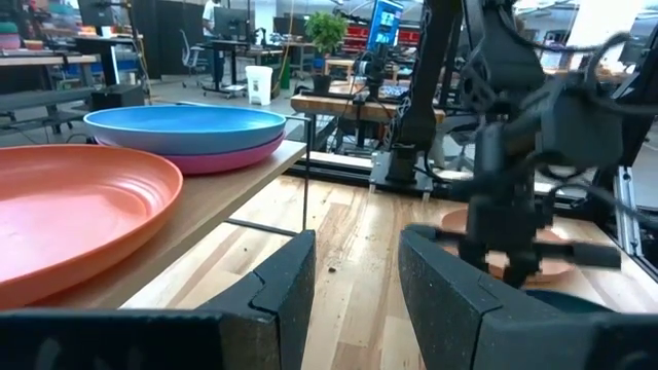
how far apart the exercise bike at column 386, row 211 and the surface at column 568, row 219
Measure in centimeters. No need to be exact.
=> not visible
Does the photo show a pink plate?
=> yes
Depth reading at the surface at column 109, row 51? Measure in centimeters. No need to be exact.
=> about 334cm
